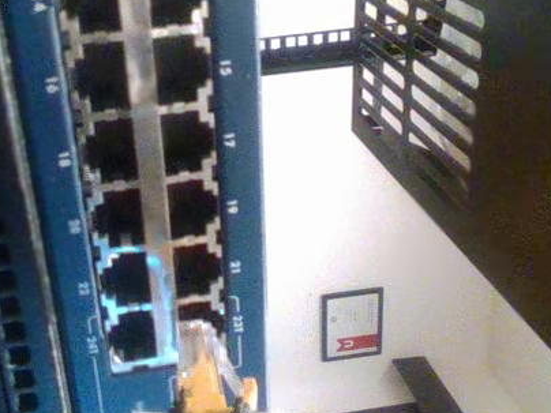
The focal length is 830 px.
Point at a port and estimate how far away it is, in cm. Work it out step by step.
Pixel: (188, 145)
Edges: (185, 113), (191, 170)
Span in pixels = √((191 − 185)² + (170 − 113)²) = 57 px
Actual span ≈ 1.1 cm
Distance = focal length × actual span / span in pixels = 830 × 1.1 / 57 = 16.0 cm
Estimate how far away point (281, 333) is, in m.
4.252
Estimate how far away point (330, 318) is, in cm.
428.8
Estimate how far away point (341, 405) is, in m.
4.633
